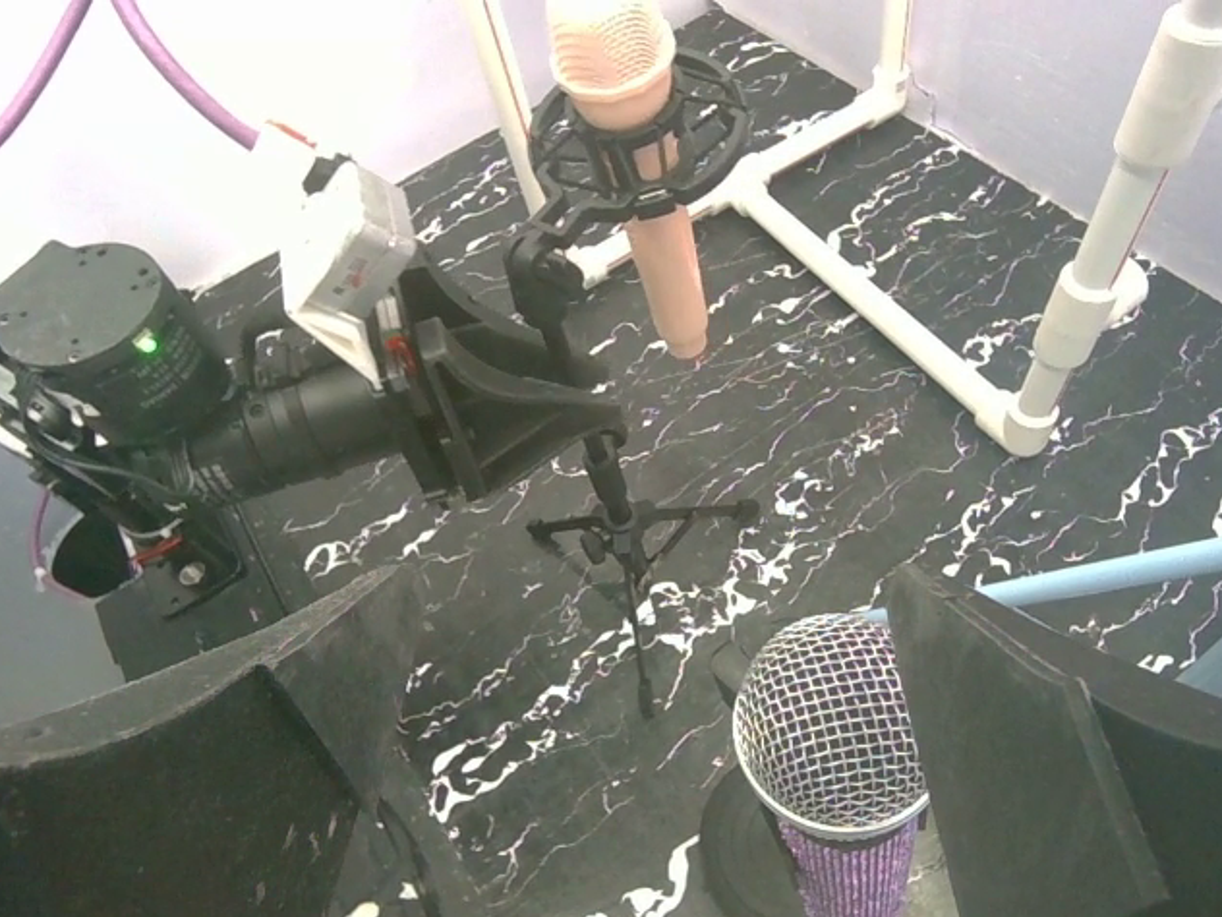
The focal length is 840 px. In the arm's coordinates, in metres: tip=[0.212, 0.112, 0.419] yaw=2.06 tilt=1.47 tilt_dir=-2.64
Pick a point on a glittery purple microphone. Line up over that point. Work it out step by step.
Glittery purple microphone: at (818, 714)
Spot straight below the gripper: (743, 896)
Offset right in the image ~ 0.029 m
Offset up in the image ~ -0.011 m (measured in the arm's xy plane; from this camera angle, the point appears above the landing spot)
Image right, in the arm's axes = (cos(yaw), sin(yaw)) = (cos(2.06), sin(2.06)) = (-0.470, 0.883)
Image up, in the arm's axes = (-sin(yaw), cos(yaw)) = (-0.883, -0.470)
Move = offset right * image right + offset up * image up = 0.029 * (-0.470, 0.883) + (-0.011) * (-0.883, -0.470) = (-0.004, 0.031) m
Goal = tip + move = (0.212, 0.112) + (-0.004, 0.031) = (0.208, 0.143) m
Length of the move = sqrt((-0.004)**2 + 0.031**2) = 0.031 m
Lined up before the move (within 0.02 m)? 0.031 >= 0.02, so no
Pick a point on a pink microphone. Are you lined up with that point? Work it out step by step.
Pink microphone: at (613, 88)
Spot straight below the gripper: (743, 896)
Offset right in the image ~ -0.020 m
Offset up in the image ~ 0.241 m
Image right, in the arm's axes = (cos(yaw), sin(yaw)) = (cos(2.06), sin(2.06)) = (-0.470, 0.883)
Image up, in the arm's axes = (-sin(yaw), cos(yaw)) = (-0.883, -0.470)
Move = offset right * image right + offset up * image up = -0.020 * (-0.470, 0.883) + 0.241 * (-0.883, -0.470) = (-0.203, -0.131) m
Goal = tip + move = (0.212, 0.112) + (-0.203, -0.131) = (0.009, -0.019) m
Length of the move = sqrt((-0.203)**2 + (-0.131)**2) = 0.242 m
Lined up (within 0.02 m)? 0.242 >= 0.02, so no
